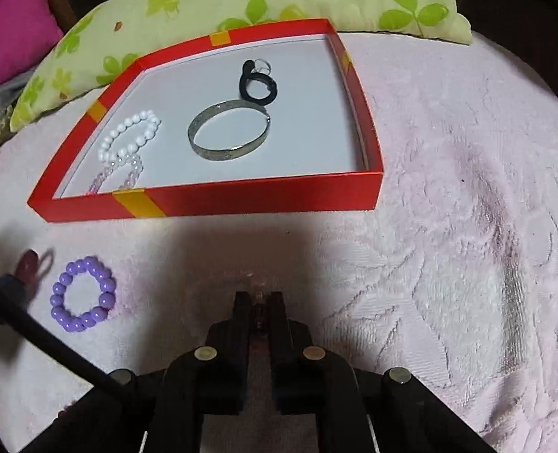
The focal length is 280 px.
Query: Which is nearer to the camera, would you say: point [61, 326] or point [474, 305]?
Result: point [474, 305]
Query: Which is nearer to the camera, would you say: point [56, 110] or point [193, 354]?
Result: point [193, 354]
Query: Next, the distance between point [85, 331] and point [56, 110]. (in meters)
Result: 0.481 m
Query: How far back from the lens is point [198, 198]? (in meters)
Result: 0.146 m
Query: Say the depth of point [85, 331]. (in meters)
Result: 0.130 m
